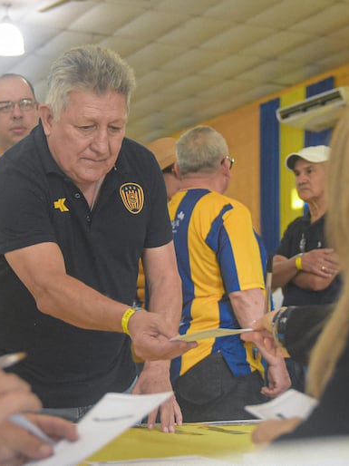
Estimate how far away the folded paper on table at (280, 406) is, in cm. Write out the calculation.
Edges: (246, 407), (316, 404)
Real span ≈ 11.0 cm
Span in the image = √((316 - 246)² + (407 - 404)²) = 70 px
Focal length ≈ 740 px
Distance = focal length · real span / span in the image = 740 · 11.0 / 70 = 116.3 cm
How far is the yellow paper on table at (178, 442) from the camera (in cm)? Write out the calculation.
Edges: (86, 460), (253, 448)
Real span ≈ 33.3 cm
Span in the image = √((253 - 86)² + (460 - 448)²) = 167 px
Distance = focal length · real span / span in the image = 740 · 33.3 / 167 = 147.6 cm
